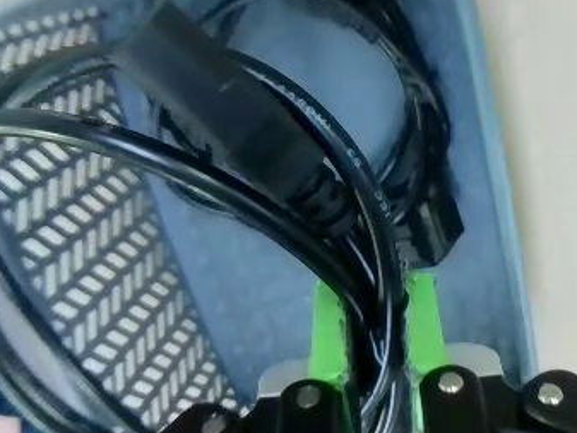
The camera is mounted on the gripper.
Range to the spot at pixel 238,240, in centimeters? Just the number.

37.9

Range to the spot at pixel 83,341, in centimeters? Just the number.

30.9

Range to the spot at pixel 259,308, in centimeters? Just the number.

39.9

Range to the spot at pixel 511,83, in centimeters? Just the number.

29.0

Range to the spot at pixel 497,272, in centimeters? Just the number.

33.7

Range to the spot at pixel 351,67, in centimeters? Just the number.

31.0

